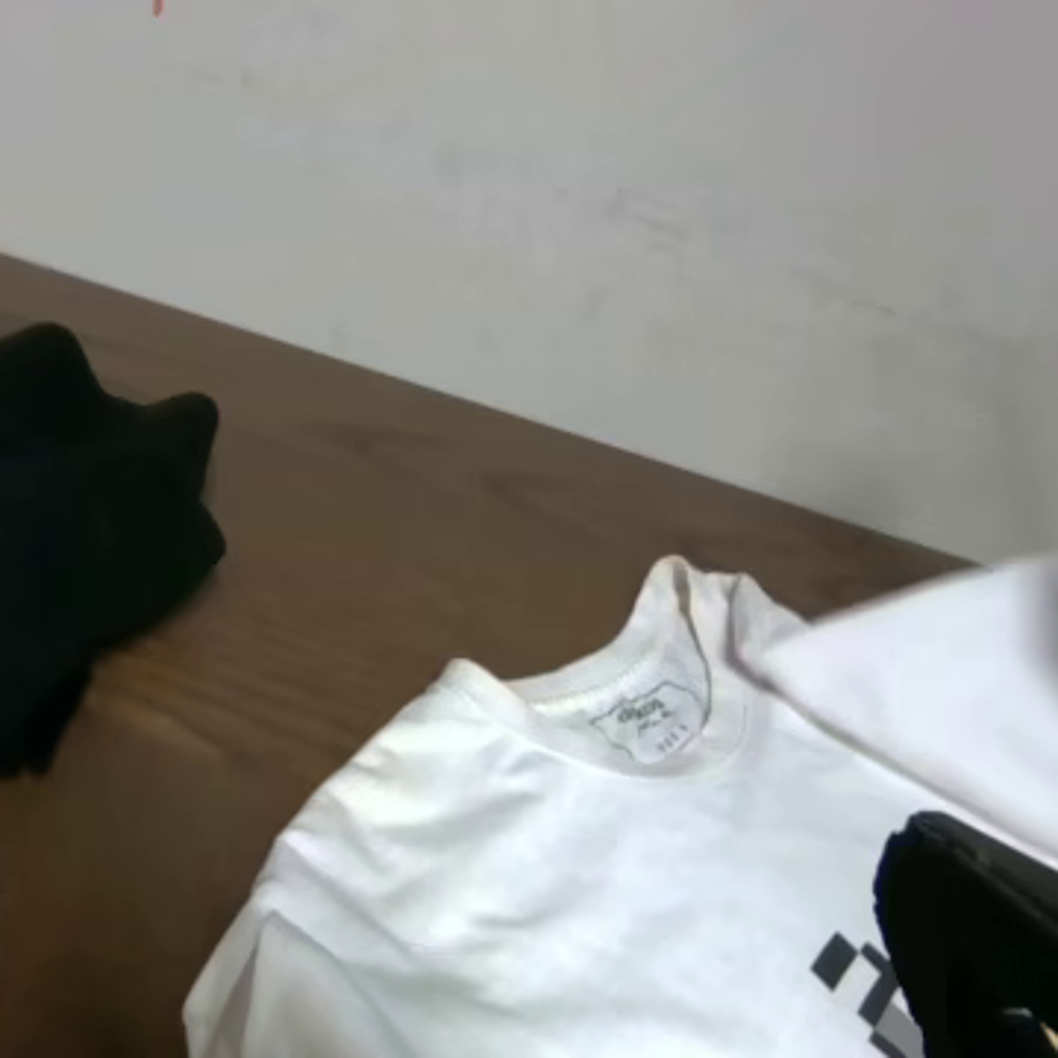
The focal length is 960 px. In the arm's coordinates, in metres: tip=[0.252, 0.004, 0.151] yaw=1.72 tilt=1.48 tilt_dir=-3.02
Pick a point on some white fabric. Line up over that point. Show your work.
White fabric: pixel (568, 877)
Where the gripper would land: below the picture
Error right in the picture ≈ 0.097 m
Error up in the picture ≈ 0.138 m
Picture right, in the arm's axes = (cos(yaw), sin(yaw)) = (cos(1.72), sin(1.72)) = (-0.149, 0.989)
Picture up, in the arm's axes = (-sin(yaw), cos(yaw)) = (-0.989, -0.149)
Move = error right * picture right + error up * picture up = 0.097 * (-0.149, 0.989) + 0.138 * (-0.989, -0.149) = (-0.151, 0.075) m
Target = tip + move = (0.252, 0.004) + (-0.151, 0.075) = (0.101, 0.079) m
Length of the move = sqrt((-0.151)^2 + 0.075^2) = 0.169 m
Lined up before the move (within 0.02 m)? 0.169 >= 0.02, so no
